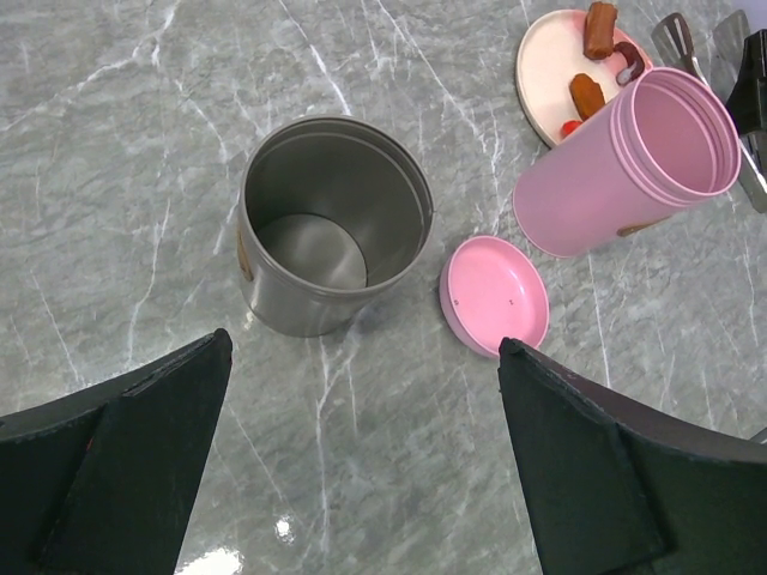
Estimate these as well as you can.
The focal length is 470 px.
Q1. How far are the tips of the gripper jaws from the grey canister, in cm?
A1. 24.4 centimetres.

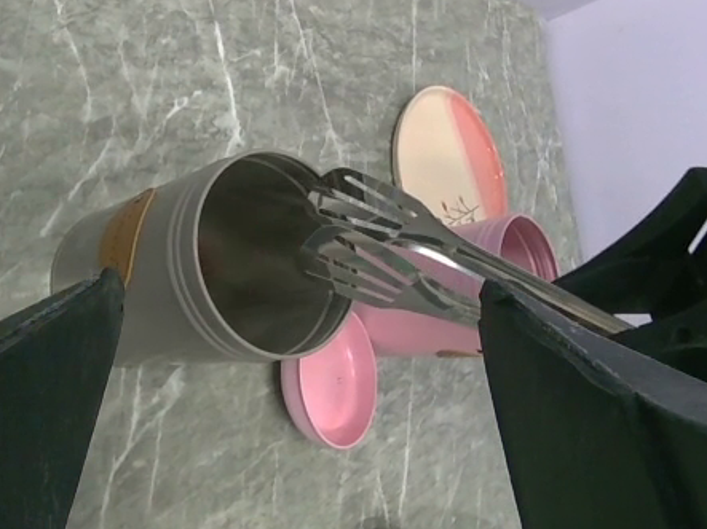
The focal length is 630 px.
Q2. How far are the tips of the gripper jaws from the plate located at x=331, y=386, in cm?
A2. 38.4 centimetres.

